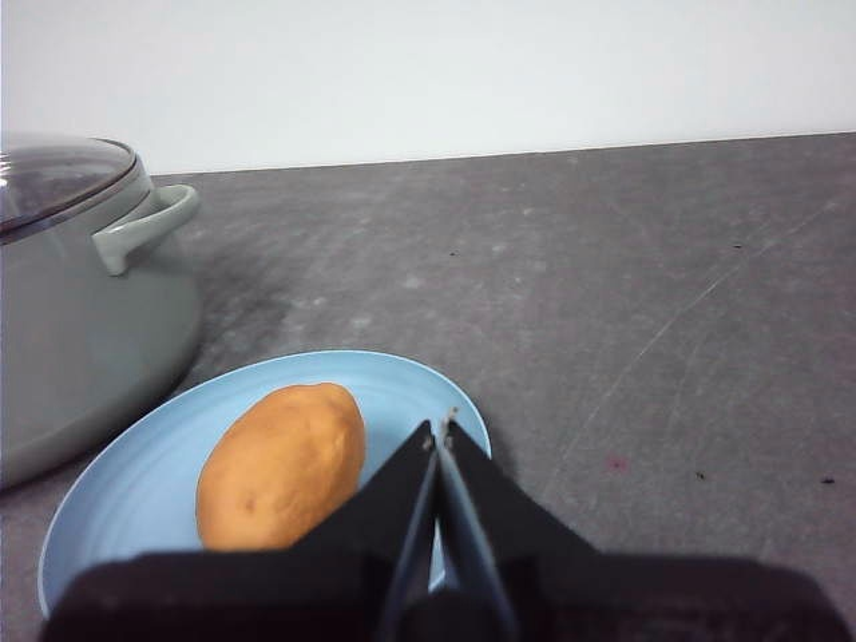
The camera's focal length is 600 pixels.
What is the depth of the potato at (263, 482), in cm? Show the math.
Actual span ≈ 8.3 cm
Opposite edges: (199, 536), (356, 405)
Span in the image = √((356 - 199)² + (536 - 405)²) = 204 px
Distance from the camera = focal length × actual span / span in the image = 600 × 8.3 / 204 = 24.4 cm
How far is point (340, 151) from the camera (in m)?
0.798
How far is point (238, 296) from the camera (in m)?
0.503
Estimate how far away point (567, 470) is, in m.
0.293
